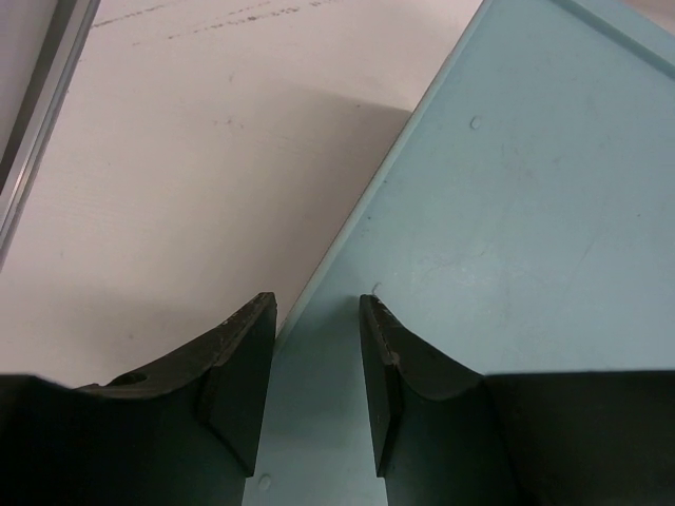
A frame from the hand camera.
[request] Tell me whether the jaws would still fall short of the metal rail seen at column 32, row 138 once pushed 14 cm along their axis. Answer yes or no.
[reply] yes
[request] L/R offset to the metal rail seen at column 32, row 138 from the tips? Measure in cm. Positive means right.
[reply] -24.0
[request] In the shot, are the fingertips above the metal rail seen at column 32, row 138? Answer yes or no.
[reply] no
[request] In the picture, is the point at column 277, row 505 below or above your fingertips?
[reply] below
